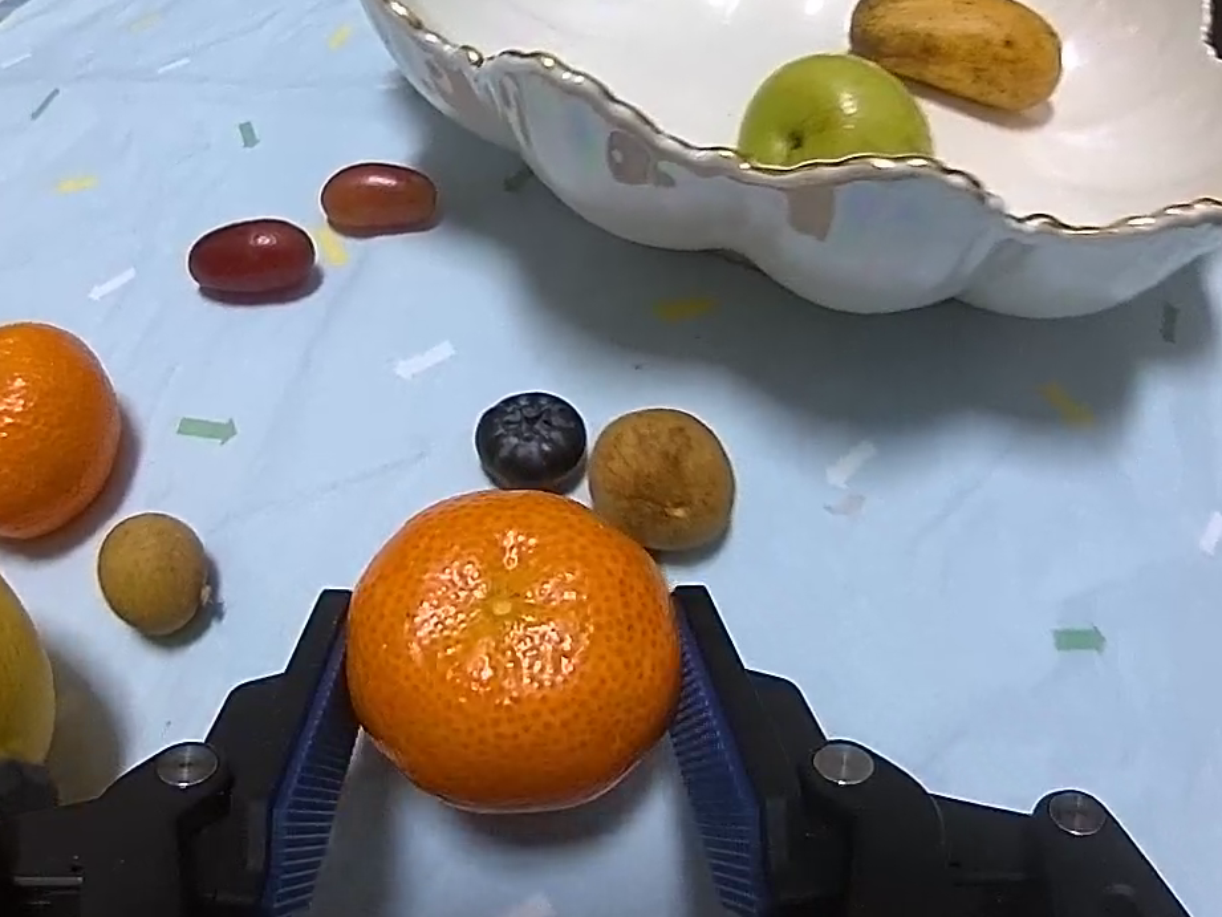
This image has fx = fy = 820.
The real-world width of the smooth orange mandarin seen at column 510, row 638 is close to 4 cm.
